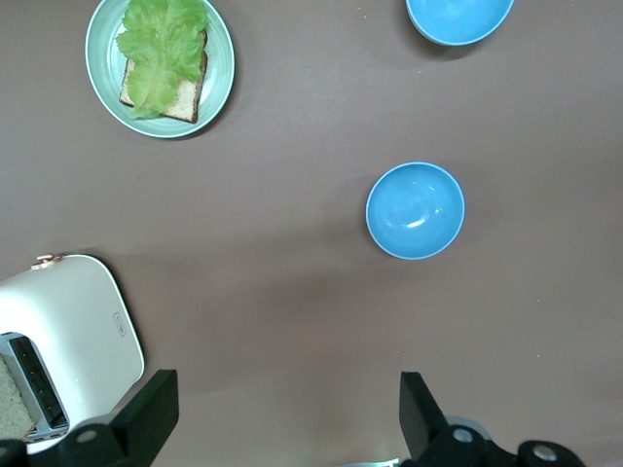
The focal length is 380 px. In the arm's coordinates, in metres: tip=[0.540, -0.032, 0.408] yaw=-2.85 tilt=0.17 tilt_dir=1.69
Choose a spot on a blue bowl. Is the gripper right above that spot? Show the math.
Blue bowl: pixel (416, 203)
Going straight down, the gripper lands at: (315, 209)
Gap right in the image ~ 0.147 m
Gap up in the image ~ 0.008 m
Image right, in the arm's axes = (cos(yaw), sin(yaw)) = (cos(-2.85), sin(-2.85)) = (-0.958, -0.287)
Image up, in the arm's axes = (-sin(yaw), cos(yaw)) = (0.287, -0.958)
Move = gap right * image right + gap up * image up = 0.147 * (-0.958, -0.287) + 0.008 * (0.287, -0.958) = (-0.139, -0.050) m
Target = tip + move = (0.540, -0.032) + (-0.139, -0.050) = (0.401, -0.082) m
Distance to move = sqrt((-0.139)**2 + (-0.050)**2) = 0.148 m
Lined up (within 0.02 m)? 0.148 >= 0.02, so no
